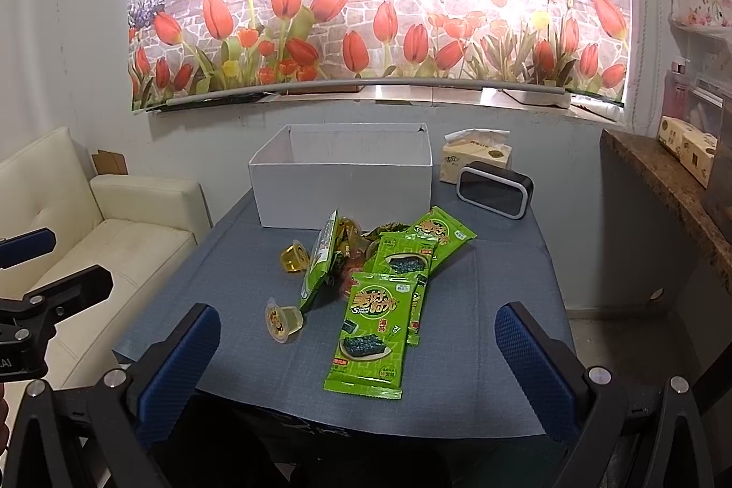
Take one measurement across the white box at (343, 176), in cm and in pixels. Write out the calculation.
True span ≈ 28.5 cm
Edges: (250, 176), (431, 176)
Apparent span = 431 - 250 = 181 px
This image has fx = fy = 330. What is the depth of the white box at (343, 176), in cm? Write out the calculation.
Depth = focal length * true span / apparent span = 330 * 28.5 / 181 = 52.0 cm
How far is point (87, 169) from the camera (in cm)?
113.8
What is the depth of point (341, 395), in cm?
30.3
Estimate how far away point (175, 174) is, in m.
1.071
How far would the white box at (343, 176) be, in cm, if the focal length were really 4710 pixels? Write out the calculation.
Depth = focal length * true span / apparent span = 4710 * 28.5 / 181 = 741.6 cm
